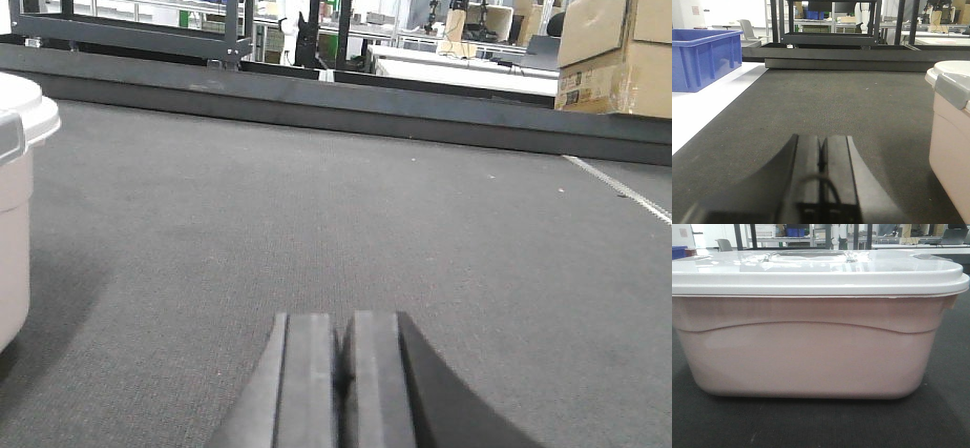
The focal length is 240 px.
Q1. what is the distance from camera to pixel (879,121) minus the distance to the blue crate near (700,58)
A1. about -224 millimetres

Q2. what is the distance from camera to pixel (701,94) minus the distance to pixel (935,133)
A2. about 406 millimetres

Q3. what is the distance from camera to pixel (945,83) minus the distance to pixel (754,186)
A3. about 206 millimetres

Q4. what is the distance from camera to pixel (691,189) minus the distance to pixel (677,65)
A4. about -387 millimetres

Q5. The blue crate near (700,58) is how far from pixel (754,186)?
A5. about 794 millimetres

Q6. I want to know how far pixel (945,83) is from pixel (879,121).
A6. about 254 millimetres

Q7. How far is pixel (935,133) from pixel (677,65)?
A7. about 711 millimetres

